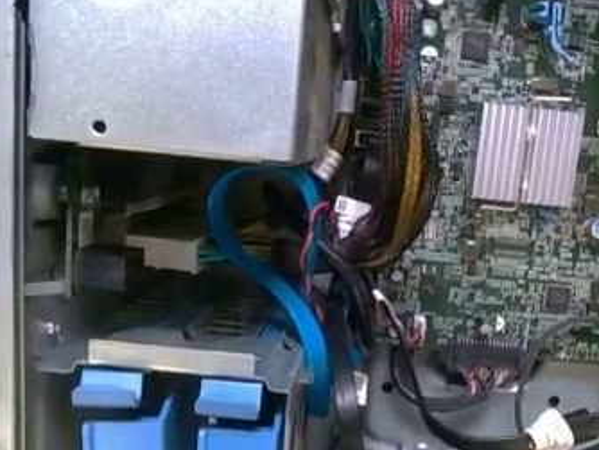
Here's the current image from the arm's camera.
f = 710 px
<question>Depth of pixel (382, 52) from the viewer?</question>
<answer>23 centimeters</answer>
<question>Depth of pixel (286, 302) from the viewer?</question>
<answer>23 centimeters</answer>
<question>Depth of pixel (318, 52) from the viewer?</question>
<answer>19 centimeters</answer>
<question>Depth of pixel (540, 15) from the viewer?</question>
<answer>28 centimeters</answer>
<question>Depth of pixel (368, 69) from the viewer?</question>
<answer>30 centimeters</answer>
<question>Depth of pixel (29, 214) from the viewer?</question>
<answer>18 centimeters</answer>
